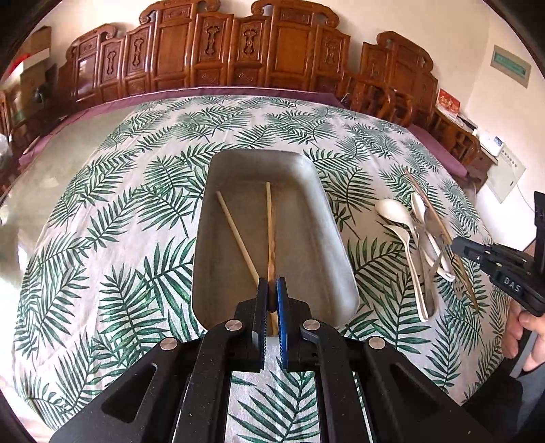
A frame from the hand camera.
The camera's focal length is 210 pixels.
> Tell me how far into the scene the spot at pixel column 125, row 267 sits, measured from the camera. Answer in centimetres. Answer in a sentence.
The spot at pixel column 125, row 267 sits 18.3 cm from the camera.
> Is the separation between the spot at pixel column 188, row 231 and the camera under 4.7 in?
no
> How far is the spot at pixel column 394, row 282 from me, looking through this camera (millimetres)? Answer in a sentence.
The spot at pixel column 394, row 282 appears at a camera distance of 215 mm.
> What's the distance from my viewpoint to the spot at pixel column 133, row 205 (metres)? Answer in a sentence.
The spot at pixel column 133, row 205 appears at a camera distance of 0.235 m.
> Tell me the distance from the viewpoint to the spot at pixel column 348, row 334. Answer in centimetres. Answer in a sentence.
The depth of the spot at pixel column 348, row 334 is 17.5 cm.
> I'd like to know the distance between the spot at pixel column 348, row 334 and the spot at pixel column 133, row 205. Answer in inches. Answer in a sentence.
A string stretched from the spot at pixel column 348, row 334 to the spot at pixel column 133, row 205 would measure 11.7 in.
